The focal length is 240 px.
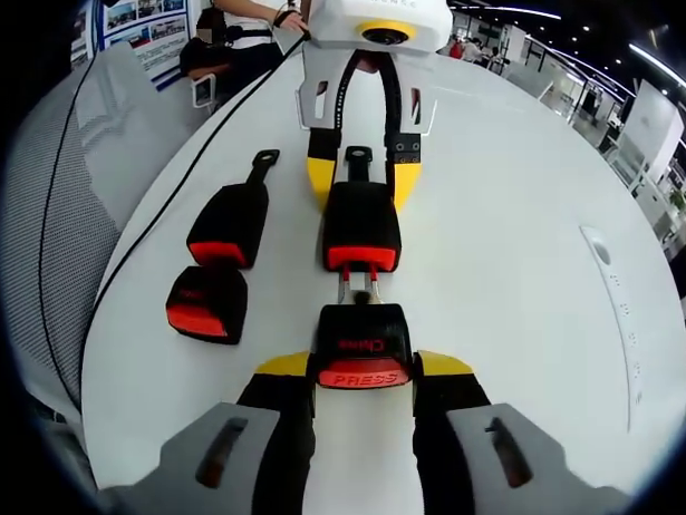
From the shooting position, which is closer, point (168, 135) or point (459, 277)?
point (459, 277)

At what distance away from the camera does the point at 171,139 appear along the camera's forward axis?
1.312 metres

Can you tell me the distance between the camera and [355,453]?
99 millimetres

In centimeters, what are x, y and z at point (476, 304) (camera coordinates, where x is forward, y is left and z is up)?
(15.1, -9.7, -3.5)

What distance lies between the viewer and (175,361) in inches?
4.76

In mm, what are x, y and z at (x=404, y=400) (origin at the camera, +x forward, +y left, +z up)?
(117, -35, -84)

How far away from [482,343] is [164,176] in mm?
391

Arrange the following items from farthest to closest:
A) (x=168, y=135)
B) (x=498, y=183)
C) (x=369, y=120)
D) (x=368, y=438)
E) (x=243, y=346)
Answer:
(x=168, y=135), (x=369, y=120), (x=498, y=183), (x=243, y=346), (x=368, y=438)

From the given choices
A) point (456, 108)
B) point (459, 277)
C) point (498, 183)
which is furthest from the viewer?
point (456, 108)

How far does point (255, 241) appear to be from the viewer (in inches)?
6.31

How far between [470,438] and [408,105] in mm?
188

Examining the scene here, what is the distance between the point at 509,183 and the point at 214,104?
6.646 ft

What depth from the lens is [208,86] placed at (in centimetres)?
123.8

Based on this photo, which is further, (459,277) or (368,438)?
(459,277)

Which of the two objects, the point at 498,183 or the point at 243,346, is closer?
the point at 243,346

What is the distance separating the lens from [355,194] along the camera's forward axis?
0.557 feet

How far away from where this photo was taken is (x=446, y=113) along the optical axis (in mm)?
335

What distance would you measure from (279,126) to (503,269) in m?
0.329

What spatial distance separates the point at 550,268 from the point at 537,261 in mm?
21

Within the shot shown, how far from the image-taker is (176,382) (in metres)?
0.113

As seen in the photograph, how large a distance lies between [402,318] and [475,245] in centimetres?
11.0

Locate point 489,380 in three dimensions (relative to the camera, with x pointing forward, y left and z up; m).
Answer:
(0.119, -0.095, -0.082)

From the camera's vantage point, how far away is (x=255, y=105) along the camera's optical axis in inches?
14.09
